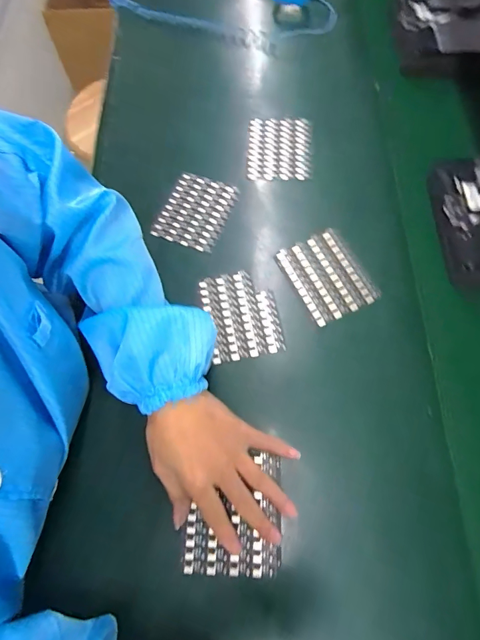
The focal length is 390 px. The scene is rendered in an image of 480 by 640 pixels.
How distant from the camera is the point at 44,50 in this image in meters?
1.333

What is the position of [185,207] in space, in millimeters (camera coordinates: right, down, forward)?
(-66, -137, 483)

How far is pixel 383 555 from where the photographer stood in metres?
0.360

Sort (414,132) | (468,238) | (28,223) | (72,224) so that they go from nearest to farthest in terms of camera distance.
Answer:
1. (28,223)
2. (72,224)
3. (468,238)
4. (414,132)

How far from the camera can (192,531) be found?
355 millimetres

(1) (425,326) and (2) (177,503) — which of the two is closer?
(2) (177,503)

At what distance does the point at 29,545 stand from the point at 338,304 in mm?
350

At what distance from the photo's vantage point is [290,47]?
1.850 feet

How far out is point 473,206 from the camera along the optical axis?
0.438m

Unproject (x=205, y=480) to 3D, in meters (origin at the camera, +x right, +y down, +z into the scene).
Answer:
(-0.029, 0.133, 0.327)

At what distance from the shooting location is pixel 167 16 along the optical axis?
60.4 cm

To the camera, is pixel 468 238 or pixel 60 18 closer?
pixel 468 238

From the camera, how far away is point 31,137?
34.1cm

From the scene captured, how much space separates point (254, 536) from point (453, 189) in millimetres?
424

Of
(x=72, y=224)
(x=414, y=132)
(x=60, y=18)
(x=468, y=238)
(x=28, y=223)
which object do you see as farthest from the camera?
(x=60, y=18)

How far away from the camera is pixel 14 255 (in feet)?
0.948

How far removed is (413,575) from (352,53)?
0.633m

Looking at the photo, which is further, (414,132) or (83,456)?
(414,132)

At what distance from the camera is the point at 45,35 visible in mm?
1315

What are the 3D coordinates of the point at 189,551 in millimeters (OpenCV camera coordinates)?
(-44, 204, 349)

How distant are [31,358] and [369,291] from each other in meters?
0.330

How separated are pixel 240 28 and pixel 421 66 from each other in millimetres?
266

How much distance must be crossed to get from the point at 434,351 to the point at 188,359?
0.844 ft
